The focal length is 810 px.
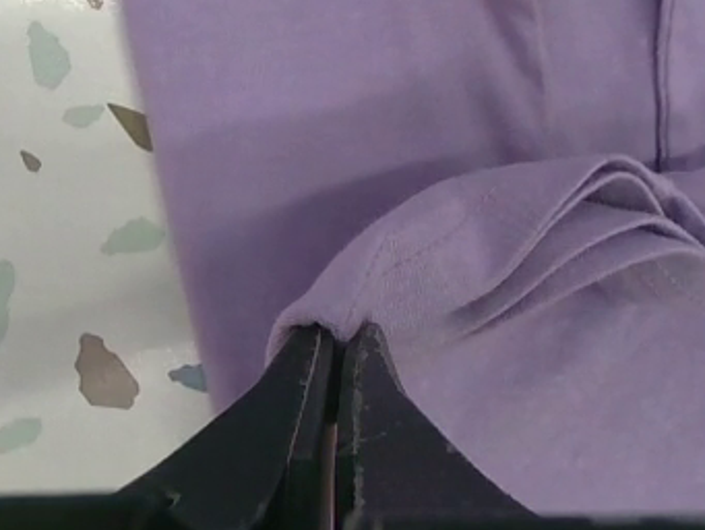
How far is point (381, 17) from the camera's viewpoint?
0.636 feet

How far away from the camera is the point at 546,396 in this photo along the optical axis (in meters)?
0.209

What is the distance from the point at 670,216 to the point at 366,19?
0.278 feet

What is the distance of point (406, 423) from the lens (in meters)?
0.095

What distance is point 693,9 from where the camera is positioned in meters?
0.220

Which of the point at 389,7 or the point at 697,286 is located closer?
the point at 697,286

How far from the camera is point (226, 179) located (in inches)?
7.55

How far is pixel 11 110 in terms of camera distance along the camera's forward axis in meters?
0.174

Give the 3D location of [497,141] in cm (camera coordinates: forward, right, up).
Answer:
(21.2, 3.9, 3.3)

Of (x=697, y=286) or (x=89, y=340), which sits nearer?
(x=697, y=286)

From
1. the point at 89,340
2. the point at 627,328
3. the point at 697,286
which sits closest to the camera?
the point at 697,286

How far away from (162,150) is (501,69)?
0.089 meters

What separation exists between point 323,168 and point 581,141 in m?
0.075

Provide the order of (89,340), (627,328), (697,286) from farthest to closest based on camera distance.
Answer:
(627,328)
(89,340)
(697,286)

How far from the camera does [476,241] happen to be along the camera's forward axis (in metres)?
0.151

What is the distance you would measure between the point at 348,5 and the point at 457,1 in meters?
0.029

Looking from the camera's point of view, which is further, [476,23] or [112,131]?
[476,23]

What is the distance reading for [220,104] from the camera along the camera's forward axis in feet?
0.614

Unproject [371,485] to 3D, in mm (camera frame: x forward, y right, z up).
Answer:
(77, 2, -20)

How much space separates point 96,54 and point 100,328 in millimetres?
63

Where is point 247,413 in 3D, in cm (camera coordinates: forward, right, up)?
(9.9, -1.3, -1.8)

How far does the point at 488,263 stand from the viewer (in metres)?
0.151

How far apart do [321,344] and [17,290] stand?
0.299 ft
